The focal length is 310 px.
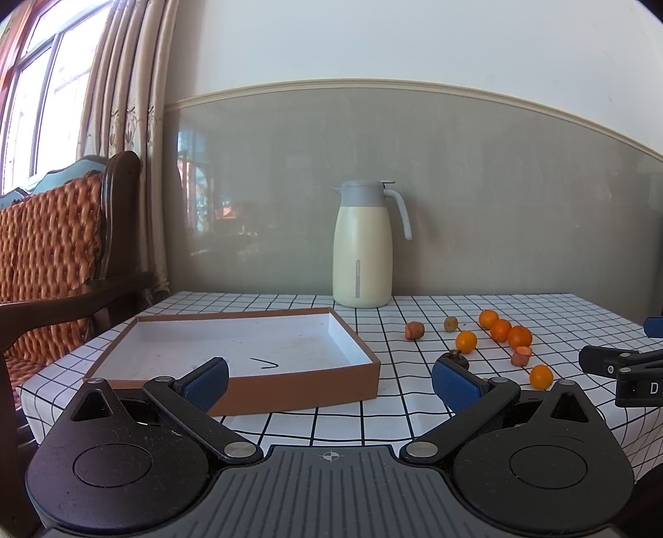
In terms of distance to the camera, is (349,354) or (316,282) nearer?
(349,354)

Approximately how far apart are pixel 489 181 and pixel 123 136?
1.04 meters

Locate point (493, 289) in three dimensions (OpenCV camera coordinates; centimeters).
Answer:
(44.5, 1.0, 77.3)

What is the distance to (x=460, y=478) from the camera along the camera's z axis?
0.05m

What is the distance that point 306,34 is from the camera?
672 millimetres

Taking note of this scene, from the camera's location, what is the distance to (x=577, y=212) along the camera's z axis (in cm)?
71.1

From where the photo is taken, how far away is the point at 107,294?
54.7cm

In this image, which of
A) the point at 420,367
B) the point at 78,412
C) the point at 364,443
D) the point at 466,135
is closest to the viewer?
the point at 78,412

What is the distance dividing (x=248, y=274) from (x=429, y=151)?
1.873 feet

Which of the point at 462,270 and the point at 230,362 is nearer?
the point at 230,362

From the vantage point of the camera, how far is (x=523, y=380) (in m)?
0.34

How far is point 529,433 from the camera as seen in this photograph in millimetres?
58

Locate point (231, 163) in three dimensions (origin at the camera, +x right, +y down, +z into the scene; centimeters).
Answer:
(-26.5, -32.7, 74.9)

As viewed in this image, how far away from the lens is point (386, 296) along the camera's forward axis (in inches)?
26.43

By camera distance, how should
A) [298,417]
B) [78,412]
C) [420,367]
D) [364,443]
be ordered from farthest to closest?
[420,367] → [298,417] → [364,443] → [78,412]

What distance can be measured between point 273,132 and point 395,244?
431 mm

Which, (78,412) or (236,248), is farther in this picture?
(236,248)

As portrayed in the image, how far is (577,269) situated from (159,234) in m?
1.25

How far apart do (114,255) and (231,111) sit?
0.49 metres

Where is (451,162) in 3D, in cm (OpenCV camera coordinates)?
(30.8, -32.2, 71.6)

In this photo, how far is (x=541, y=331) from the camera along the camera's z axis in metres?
0.49

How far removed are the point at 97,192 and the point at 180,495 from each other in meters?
0.85

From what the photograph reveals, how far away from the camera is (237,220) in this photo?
2.561ft
